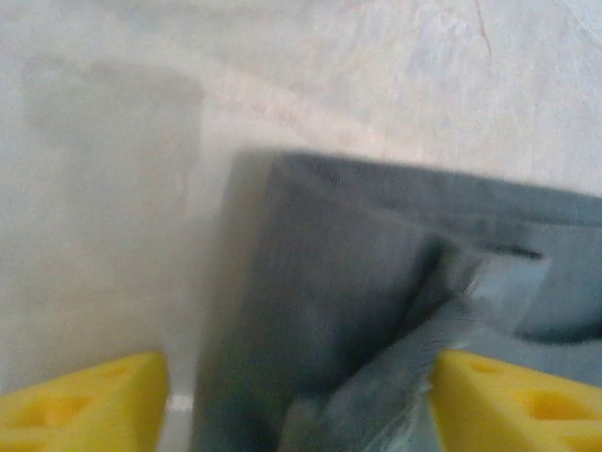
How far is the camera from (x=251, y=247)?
9.6 centimetres

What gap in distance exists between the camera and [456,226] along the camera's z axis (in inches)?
4.31

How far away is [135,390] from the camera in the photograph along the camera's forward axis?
76 millimetres

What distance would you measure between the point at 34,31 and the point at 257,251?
0.062m

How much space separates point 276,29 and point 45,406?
3.52 inches

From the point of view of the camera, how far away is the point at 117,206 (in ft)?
0.265

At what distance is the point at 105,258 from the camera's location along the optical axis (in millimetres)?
82

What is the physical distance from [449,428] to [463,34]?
0.100 m

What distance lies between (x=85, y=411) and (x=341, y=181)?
7.3 centimetres

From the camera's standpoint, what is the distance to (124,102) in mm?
77

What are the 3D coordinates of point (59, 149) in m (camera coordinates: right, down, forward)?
(-0.048, -0.015, 0.074)

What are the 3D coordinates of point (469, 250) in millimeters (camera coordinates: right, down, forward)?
(44, 6, 100)

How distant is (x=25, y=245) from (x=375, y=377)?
78 mm

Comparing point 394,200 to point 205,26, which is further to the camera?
point 394,200

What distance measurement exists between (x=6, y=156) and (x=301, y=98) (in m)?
0.062

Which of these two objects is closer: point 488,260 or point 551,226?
point 488,260

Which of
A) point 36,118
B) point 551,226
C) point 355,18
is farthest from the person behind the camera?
point 551,226

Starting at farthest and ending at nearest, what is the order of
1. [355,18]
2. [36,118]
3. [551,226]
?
[551,226] > [355,18] > [36,118]

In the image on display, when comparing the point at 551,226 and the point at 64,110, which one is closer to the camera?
the point at 64,110

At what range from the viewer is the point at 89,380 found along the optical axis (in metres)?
0.073

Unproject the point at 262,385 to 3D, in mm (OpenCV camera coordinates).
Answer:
(-9, 38, 90)

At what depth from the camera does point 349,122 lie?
0.097 m

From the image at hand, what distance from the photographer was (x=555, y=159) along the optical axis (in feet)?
0.430
